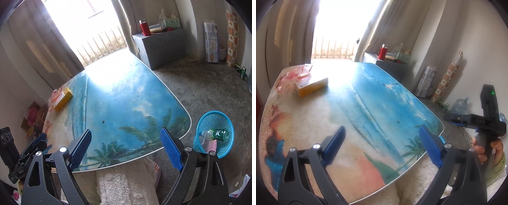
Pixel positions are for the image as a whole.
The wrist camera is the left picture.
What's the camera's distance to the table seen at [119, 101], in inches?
11.0 in
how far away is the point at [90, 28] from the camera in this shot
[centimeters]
150.9 cm
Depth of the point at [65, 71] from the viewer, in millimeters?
1092 mm
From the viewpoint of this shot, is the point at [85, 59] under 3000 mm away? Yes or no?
yes
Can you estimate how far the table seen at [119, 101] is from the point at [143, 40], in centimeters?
83.5 cm
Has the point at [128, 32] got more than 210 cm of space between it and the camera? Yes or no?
no
